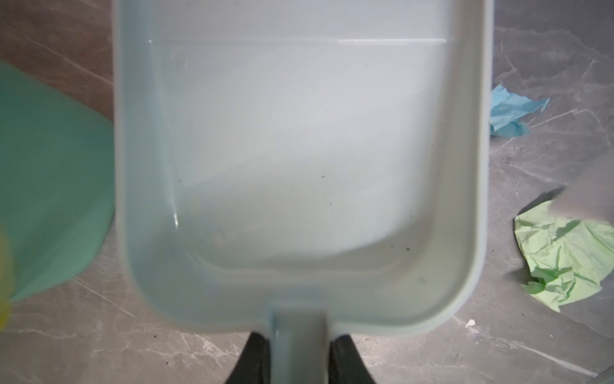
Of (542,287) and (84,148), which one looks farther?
(542,287)

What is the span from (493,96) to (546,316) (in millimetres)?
265

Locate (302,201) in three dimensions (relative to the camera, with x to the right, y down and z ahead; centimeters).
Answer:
(0.2, 0.5, 9.4)

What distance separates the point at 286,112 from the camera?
0.09m

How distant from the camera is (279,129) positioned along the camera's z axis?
0.295ft

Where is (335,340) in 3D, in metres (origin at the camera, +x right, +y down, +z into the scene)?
(0.013, 0.049, 0.074)

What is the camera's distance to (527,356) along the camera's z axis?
0.27 metres

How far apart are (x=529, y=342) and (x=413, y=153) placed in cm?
35.1

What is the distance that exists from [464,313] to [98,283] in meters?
0.44

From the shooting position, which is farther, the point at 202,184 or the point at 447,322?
the point at 447,322

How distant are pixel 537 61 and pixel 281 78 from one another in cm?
40.3

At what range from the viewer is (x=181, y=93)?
0.285ft

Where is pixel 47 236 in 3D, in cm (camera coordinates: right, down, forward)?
(-20.6, 3.7, 17.5)

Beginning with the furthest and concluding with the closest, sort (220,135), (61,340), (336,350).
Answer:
(61,340), (220,135), (336,350)

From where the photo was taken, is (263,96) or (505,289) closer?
(263,96)

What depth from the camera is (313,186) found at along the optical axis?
93mm

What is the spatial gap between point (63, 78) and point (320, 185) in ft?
1.19

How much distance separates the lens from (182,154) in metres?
0.09

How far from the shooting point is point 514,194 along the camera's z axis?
276mm

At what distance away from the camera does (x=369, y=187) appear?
93 mm

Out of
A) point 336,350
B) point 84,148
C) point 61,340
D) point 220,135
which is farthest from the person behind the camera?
point 61,340

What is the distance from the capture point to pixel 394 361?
257 millimetres

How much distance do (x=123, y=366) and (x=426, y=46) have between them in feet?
1.25
